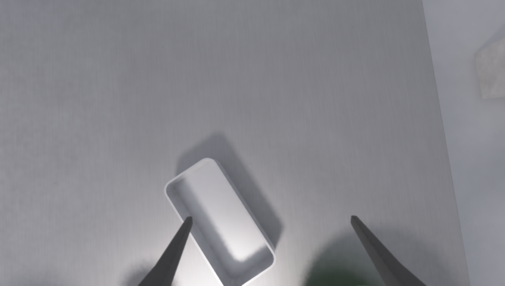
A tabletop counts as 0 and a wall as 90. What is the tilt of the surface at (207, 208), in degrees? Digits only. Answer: 0
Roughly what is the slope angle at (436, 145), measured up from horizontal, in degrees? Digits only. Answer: 0
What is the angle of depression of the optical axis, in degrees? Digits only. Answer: 84
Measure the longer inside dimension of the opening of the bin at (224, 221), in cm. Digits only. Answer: 14.5
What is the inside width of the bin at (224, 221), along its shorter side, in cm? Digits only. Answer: 6.7
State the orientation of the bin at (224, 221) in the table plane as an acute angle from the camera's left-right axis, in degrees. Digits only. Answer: 56
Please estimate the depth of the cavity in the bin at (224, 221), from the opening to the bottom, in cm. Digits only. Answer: 3.5
